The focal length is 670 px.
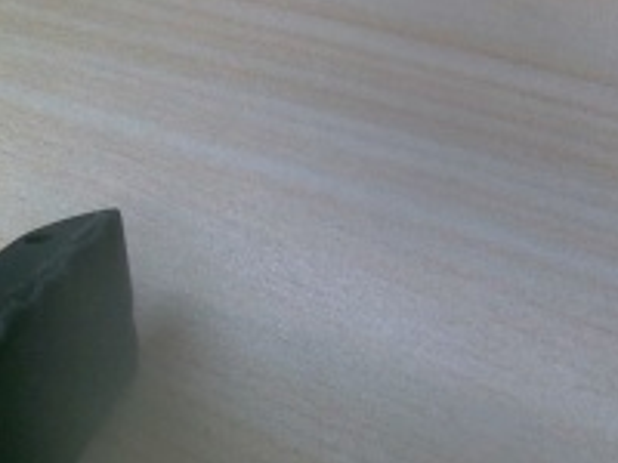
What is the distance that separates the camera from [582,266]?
100mm

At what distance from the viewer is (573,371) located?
9.4cm

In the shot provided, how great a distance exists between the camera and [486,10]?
0.122 metres

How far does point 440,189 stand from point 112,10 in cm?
7.2

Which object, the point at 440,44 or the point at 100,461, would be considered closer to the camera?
the point at 100,461

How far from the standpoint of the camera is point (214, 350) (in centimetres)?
10.3

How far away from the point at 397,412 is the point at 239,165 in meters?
0.048

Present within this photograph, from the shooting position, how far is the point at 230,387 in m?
0.100

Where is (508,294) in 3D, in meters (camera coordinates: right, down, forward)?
(0.030, 0.010, 0.100)

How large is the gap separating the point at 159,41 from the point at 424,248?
0.063 meters

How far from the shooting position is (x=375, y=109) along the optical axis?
11.6 cm

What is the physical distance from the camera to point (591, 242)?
10.2 cm

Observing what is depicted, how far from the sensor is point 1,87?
4.97 inches

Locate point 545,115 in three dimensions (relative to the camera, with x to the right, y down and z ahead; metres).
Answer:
(0.041, -0.020, 0.112)

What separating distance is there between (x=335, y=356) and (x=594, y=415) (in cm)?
3.8

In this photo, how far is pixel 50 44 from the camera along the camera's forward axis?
129 mm

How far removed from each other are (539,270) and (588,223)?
0.012m

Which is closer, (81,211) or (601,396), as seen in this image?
(601,396)

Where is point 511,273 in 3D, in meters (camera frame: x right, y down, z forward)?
(0.031, 0.006, 0.101)
